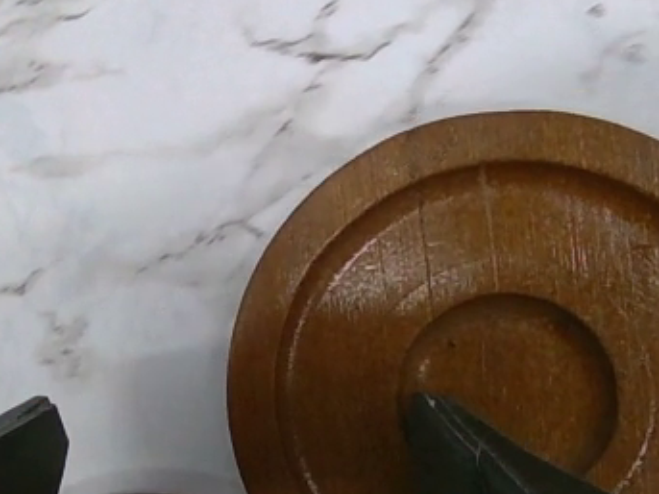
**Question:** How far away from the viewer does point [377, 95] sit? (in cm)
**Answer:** Estimated at 16 cm.

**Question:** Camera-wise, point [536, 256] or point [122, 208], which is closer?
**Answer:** Point [536, 256] is the nearer one.

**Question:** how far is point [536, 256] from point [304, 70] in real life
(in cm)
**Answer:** That's roughly 6 cm.

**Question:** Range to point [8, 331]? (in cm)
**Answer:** 18 cm or so.

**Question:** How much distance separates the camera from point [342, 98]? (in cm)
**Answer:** About 16 cm from the camera.

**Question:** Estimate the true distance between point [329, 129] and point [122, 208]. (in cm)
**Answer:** Close to 5 cm.

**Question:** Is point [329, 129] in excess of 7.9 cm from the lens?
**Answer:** Yes

